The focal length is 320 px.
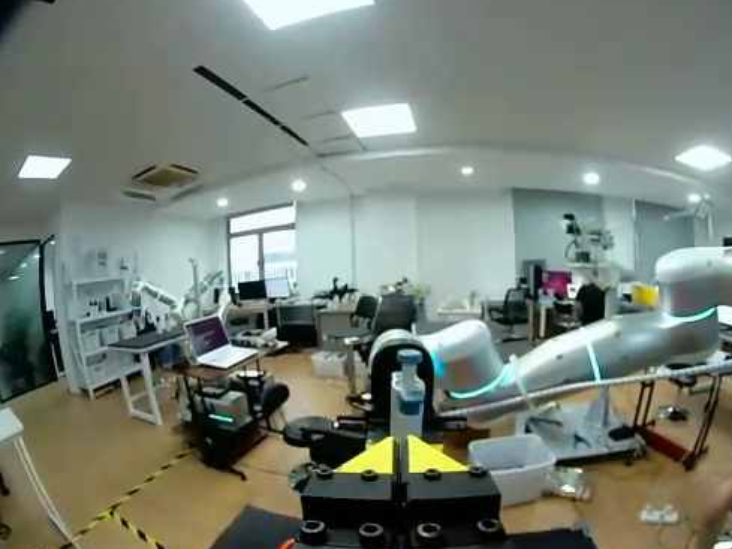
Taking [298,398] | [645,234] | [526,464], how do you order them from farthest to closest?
[645,234], [298,398], [526,464]

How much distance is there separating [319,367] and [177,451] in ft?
6.441

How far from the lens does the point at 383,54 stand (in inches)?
68.40

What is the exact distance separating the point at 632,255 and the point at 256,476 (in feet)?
20.504

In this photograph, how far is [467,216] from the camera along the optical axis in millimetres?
4883

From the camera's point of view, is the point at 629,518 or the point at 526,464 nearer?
the point at 629,518

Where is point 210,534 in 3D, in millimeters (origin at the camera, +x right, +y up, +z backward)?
(-851, -1255, -1057)

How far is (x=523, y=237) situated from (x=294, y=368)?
13.178 feet

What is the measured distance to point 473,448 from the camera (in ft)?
4.712

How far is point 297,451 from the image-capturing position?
1.970m

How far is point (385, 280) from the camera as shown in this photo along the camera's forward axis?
5.117m

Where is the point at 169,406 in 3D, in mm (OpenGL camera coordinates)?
(-2112, -1275, -2674)

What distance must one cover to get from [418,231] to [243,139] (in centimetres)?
309.8

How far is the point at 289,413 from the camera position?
8.464 ft

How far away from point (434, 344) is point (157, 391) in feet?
12.850

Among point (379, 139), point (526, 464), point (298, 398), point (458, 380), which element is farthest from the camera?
point (379, 139)

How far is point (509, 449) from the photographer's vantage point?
1418mm

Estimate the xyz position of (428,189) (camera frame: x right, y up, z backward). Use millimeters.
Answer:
(992, 1411, -5002)

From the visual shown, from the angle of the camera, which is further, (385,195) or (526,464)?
(385,195)

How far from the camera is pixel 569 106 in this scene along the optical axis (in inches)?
81.69

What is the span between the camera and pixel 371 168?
3.983m

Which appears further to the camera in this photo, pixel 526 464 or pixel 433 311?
pixel 433 311

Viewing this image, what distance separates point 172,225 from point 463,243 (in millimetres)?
4882
